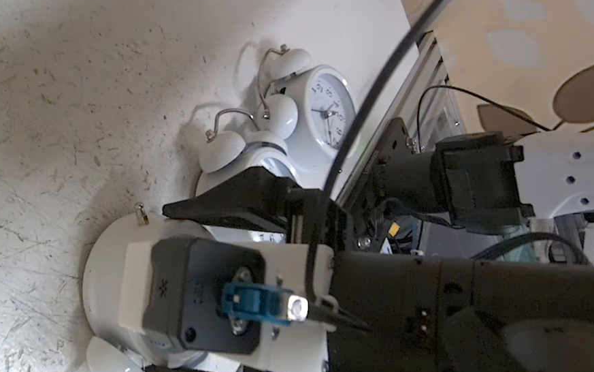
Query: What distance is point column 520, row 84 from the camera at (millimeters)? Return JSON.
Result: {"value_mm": 801}
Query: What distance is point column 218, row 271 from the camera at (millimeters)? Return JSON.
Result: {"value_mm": 193}
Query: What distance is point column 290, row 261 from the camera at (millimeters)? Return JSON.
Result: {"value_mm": 212}
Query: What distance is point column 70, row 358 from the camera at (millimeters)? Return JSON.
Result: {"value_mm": 240}
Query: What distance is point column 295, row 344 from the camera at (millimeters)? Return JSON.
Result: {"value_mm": 204}
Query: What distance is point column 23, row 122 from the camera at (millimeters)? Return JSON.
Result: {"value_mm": 229}
